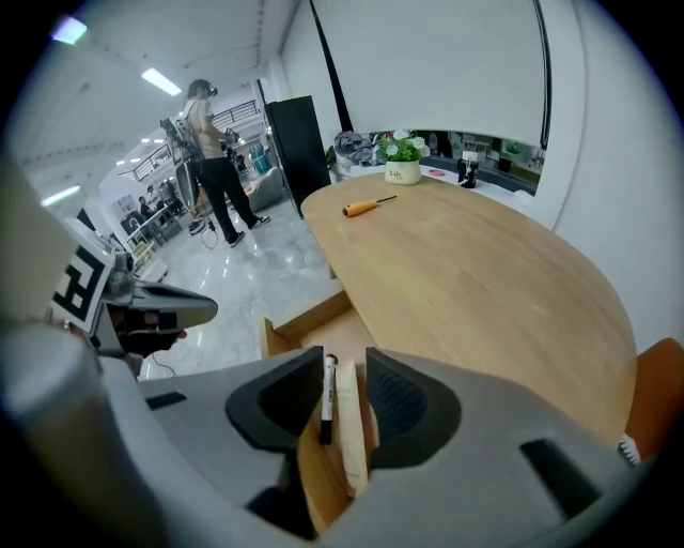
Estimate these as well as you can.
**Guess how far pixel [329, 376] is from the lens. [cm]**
22.9 centimetres

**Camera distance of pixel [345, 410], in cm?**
18.8 centimetres

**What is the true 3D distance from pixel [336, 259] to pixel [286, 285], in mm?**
727 millimetres

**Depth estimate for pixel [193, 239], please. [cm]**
215.6 centimetres

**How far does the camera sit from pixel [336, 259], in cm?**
28.7 centimetres

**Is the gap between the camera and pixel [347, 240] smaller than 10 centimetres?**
no

